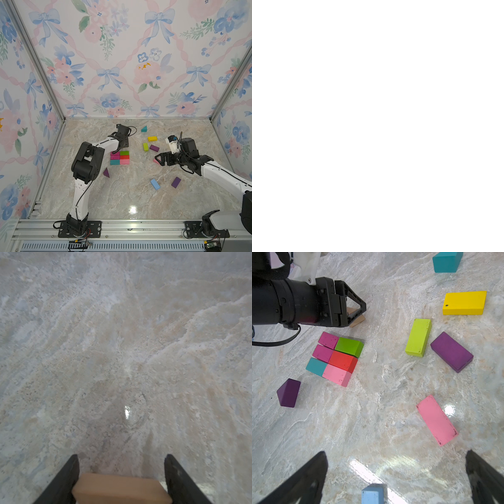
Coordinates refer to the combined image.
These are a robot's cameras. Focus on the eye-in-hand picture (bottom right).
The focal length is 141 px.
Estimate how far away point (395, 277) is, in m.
0.318
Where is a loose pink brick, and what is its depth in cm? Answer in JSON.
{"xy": [437, 420], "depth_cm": 19.2}
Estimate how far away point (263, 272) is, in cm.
16.1
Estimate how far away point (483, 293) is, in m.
0.217
